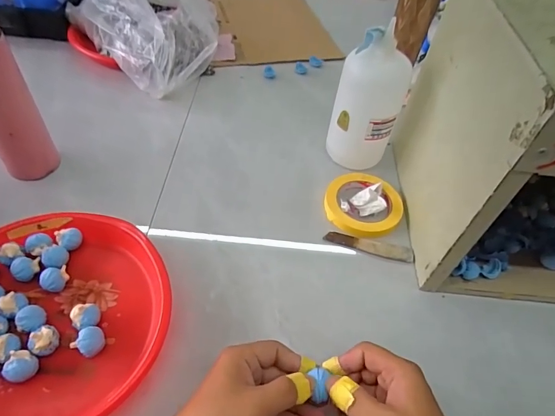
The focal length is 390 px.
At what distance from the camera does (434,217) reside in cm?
47.4

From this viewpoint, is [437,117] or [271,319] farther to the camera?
[437,117]

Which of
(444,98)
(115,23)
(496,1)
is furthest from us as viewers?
(115,23)

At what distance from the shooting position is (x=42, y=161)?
545 millimetres

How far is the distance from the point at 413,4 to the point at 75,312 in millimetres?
701

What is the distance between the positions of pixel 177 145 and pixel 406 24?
46.2 centimetres

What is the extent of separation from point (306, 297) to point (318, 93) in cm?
41.9

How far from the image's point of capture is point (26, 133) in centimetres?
51.0

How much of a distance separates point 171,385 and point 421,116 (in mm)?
464

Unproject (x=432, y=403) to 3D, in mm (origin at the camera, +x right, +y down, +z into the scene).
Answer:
(129, 162, 326)

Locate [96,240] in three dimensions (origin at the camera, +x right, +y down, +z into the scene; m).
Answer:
(-0.220, 0.040, 0.478)

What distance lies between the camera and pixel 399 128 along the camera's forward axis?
649mm

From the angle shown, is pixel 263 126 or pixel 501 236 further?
pixel 263 126

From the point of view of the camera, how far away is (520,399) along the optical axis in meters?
0.411

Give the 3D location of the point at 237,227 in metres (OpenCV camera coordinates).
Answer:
(-0.055, 0.026, 0.532)

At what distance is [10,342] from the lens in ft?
1.269

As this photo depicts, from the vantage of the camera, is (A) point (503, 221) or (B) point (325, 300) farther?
(A) point (503, 221)

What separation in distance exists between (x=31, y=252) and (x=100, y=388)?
0.182 metres

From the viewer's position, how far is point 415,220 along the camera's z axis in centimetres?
53.4

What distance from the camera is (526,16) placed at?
0.363 m

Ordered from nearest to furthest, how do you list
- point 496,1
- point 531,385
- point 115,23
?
point 496,1 → point 531,385 → point 115,23

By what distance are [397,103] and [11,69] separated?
1.587 feet

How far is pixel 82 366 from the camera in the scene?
39.3 centimetres
